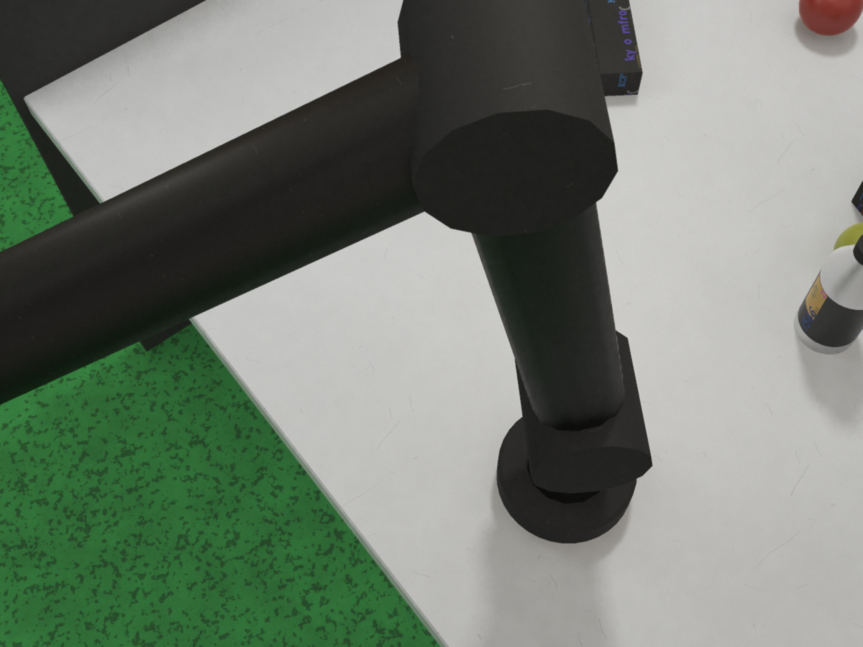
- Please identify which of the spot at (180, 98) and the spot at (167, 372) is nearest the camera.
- The spot at (180, 98).
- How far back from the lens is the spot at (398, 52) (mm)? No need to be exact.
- 1232mm.
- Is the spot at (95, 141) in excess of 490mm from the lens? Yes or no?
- Yes.
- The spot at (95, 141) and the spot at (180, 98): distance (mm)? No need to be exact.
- 105mm.
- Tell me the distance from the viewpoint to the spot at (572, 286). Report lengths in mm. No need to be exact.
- 612mm.
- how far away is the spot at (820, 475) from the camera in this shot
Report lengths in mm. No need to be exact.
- 972mm.
